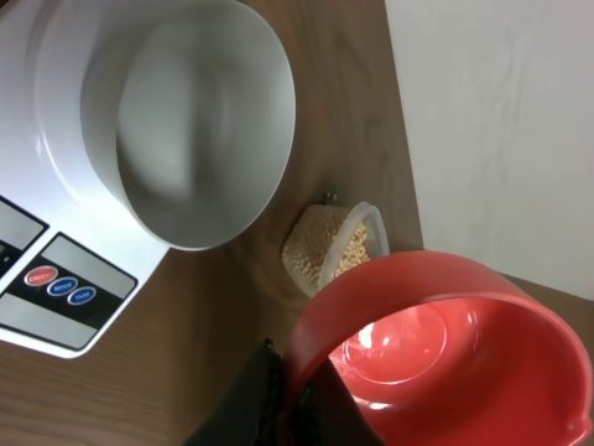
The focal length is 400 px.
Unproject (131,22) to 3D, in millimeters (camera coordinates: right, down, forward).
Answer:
(-77, -93, 184)

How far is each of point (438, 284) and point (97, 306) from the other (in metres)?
0.23

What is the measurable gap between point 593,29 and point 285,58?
1.155 ft

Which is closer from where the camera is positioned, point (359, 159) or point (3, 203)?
point (3, 203)

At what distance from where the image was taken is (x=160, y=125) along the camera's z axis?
0.22 meters

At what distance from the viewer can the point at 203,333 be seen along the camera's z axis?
37.1 centimetres

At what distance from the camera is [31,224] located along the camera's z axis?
0.19 meters

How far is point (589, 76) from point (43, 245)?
0.52 metres

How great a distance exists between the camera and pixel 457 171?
66.5 cm

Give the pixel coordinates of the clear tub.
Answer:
(332,248)

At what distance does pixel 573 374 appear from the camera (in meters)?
0.10

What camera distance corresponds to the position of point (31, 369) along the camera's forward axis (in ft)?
0.78

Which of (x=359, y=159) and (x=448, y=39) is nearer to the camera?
(x=448, y=39)

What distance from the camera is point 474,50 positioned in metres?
0.46

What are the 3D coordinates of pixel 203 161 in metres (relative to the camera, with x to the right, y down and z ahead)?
(-0.057, -0.038, 0.246)

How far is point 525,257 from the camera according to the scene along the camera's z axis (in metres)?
0.79

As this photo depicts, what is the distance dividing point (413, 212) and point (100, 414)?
69.0 centimetres

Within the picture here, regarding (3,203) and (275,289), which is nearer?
(3,203)

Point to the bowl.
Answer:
(188, 124)
